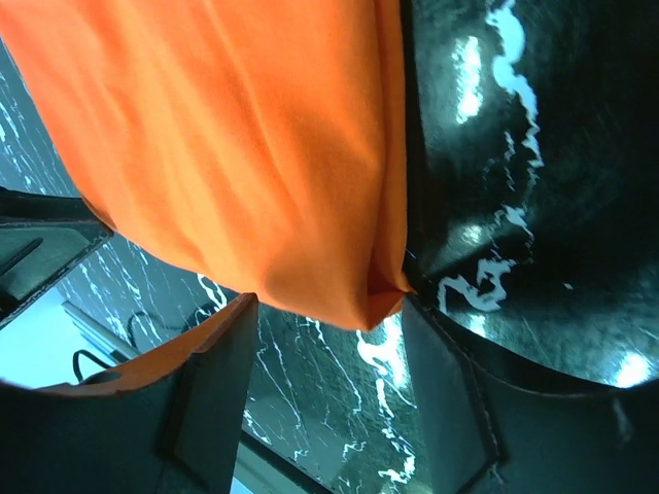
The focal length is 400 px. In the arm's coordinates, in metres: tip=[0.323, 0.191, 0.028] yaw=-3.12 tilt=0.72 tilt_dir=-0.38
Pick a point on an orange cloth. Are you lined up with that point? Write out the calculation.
Orange cloth: at (230, 131)
Going straight down, the gripper lands at: (328, 303)
Offset right in the picture ~ -0.041 m
Offset up in the picture ~ 0.057 m
Picture right, in the arm's axes = (cos(yaw), sin(yaw)) = (cos(-3.12), sin(-3.12)) = (-1.000, -0.022)
Picture up, in the arm's axes = (-sin(yaw), cos(yaw)) = (0.022, -1.000)
Move = offset right * picture right + offset up * picture up = -0.041 * (-1.000, -0.022) + 0.057 * (0.022, -1.000) = (0.042, -0.056) m
Target = tip + move = (0.323, 0.191) + (0.042, -0.056) = (0.365, 0.135) m
Length of the move = sqrt(0.042**2 + (-0.056)**2) = 0.070 m
Lined up (within 0.02 m)? 0.070 >= 0.02, so no
